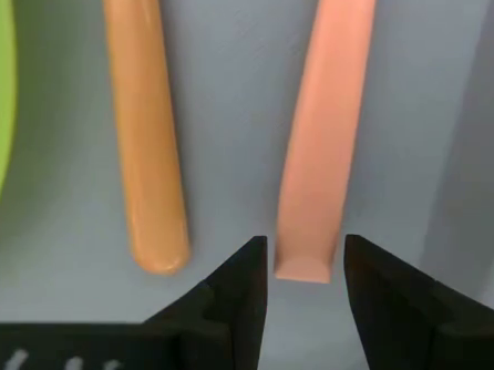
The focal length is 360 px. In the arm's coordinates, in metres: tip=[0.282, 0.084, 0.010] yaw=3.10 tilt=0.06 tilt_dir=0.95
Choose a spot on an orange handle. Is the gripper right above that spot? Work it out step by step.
Orange handle: at (153, 225)
Spot straight below the gripper: (304, 249)
Error right in the picture ≈ -0.049 m
Error up in the picture ≈ 0.002 m
Picture right, in the arm's axes = (cos(yaw), sin(yaw)) = (cos(3.10), sin(3.10)) = (-0.999, 0.042)
Picture up, in the arm's axes = (-sin(yaw), cos(yaw)) = (-0.042, -0.999)
Move = error right · picture right + error up · picture up = -0.049 · (-0.999, 0.042) + 0.002 · (-0.042, -0.999) = (0.049, -0.004) m
Target = tip + move = (0.282, 0.084) + (0.049, -0.004) = (0.331, 0.080) m
Length of the move = √(0.049² + (-0.004)²) = 0.049 m
Lined up (within 0.02 m)? 0.049 ≥ 0.02, so no
